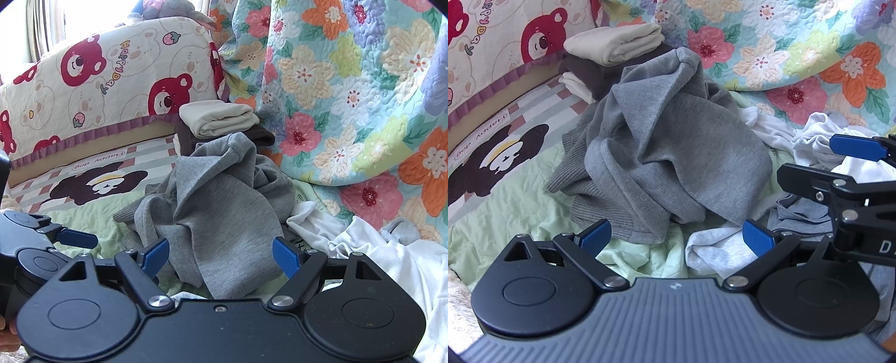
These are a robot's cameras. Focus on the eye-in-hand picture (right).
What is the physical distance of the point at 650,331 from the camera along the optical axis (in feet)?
0.139

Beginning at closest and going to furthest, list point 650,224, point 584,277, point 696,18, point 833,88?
point 584,277, point 650,224, point 833,88, point 696,18

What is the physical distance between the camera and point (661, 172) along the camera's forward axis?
0.272 meters

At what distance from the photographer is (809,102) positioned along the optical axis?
408 millimetres

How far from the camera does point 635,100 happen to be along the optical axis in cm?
27.8

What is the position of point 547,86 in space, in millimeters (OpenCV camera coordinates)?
(-474, -336, 628)

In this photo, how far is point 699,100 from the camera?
0.298 metres

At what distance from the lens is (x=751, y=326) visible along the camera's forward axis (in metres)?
0.042

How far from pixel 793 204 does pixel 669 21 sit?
2.023ft

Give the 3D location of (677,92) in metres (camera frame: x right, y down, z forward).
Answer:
(0.003, -0.127, 0.298)

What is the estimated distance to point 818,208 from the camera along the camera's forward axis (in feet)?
0.867

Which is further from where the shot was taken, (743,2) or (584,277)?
(743,2)

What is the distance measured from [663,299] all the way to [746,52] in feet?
1.857

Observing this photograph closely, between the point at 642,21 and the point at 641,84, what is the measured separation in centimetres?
57.0

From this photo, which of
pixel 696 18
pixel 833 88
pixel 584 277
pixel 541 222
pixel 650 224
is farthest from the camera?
pixel 696 18

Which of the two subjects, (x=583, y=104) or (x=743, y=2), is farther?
(x=583, y=104)

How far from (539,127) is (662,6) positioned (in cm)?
50.8

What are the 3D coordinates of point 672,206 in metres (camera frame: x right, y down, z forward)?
(-0.004, 0.036, 0.257)

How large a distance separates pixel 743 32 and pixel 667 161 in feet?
1.417

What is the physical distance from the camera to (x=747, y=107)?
431 millimetres

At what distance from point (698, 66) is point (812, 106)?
30.6cm

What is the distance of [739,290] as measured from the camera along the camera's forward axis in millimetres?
58

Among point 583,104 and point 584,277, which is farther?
point 583,104
